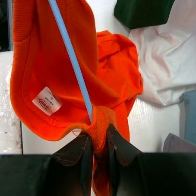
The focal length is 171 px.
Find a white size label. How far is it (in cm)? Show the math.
Location: (46, 101)
Edge pixels: (38, 93), (56, 111)
Span in pixels = √((56 − 38)² + (111 − 93)²) = 25 px
Physical span ≈ 2.5 cm
Depth = focal length × physical span ÷ span in pixels = 171 × 2.5 ÷ 25 = 17.1 cm
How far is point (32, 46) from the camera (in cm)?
12.8
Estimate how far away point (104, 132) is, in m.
0.12
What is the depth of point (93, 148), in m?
0.11
